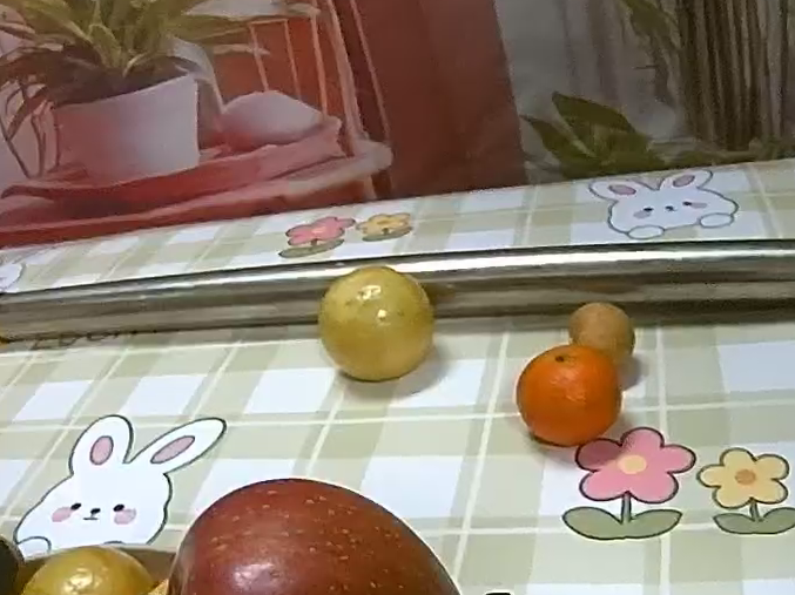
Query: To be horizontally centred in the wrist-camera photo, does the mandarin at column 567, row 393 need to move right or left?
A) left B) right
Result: A
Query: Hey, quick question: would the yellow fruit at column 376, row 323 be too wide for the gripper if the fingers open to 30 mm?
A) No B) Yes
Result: B
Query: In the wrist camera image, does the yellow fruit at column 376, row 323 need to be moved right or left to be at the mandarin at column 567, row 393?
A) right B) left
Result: A
